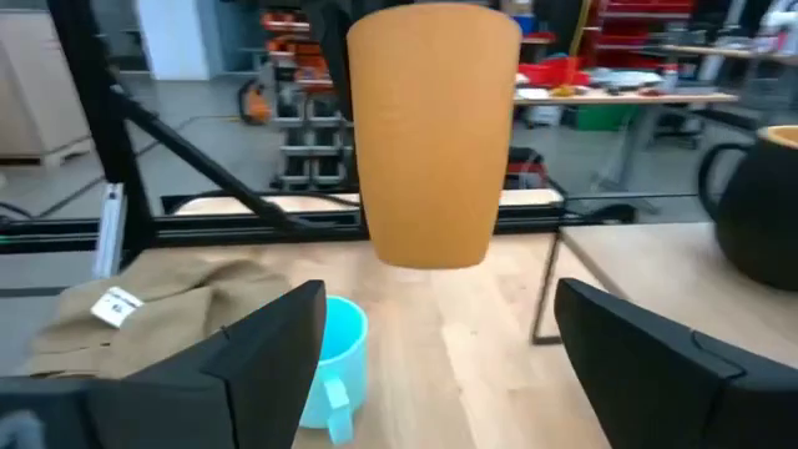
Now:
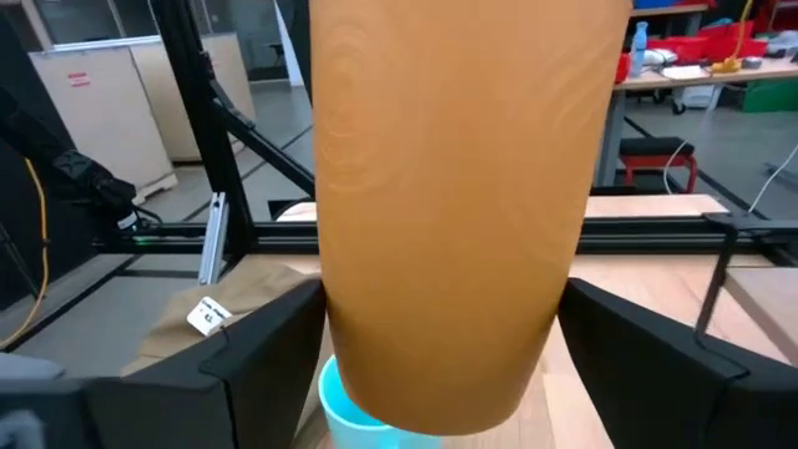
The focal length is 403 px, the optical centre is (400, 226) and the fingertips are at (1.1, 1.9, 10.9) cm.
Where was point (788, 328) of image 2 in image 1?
[604, 266]
